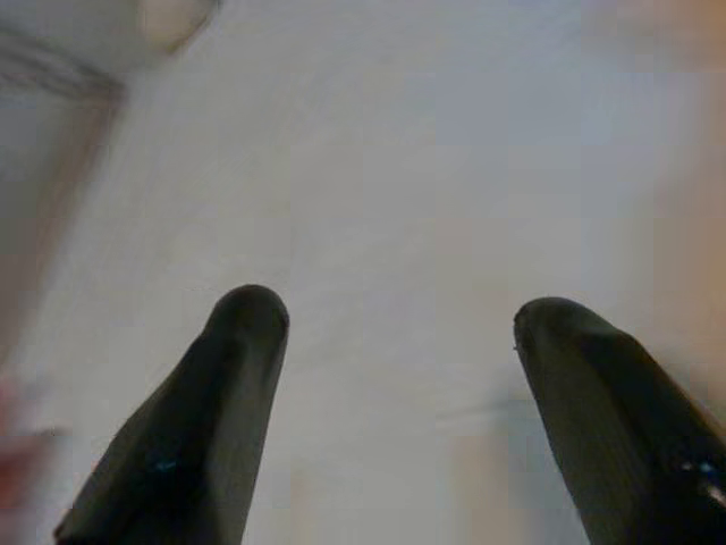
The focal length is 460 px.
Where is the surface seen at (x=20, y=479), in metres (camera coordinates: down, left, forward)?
(0.165, 0.275, 0.370)

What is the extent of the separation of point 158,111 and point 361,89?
55.0 cm

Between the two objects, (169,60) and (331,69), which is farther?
(169,60)

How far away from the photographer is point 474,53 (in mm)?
242

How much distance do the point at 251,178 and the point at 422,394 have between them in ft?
0.82

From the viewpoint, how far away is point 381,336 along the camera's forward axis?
0.629 feet

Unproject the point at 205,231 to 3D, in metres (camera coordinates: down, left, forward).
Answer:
(-0.034, 0.128, 0.371)

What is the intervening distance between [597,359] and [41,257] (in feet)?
3.11

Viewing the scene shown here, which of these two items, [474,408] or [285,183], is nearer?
[474,408]

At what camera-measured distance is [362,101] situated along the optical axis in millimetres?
300

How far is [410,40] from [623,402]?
28.6cm

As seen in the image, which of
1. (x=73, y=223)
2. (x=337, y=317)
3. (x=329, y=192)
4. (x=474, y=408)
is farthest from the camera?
(x=73, y=223)

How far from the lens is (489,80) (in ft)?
0.73

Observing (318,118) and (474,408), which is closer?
(474,408)

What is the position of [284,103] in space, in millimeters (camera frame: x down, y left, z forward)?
(-143, 69, 392)

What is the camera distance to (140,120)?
0.78 m

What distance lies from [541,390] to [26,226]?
3.147 ft

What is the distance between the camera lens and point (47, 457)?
361 mm

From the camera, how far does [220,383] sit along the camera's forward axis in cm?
6.8

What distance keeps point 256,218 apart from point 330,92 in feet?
0.36

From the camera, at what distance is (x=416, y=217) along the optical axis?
211 mm

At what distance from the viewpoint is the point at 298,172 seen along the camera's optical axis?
1.022 feet

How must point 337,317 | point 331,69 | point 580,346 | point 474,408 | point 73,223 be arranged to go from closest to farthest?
point 580,346 → point 474,408 → point 337,317 → point 331,69 → point 73,223
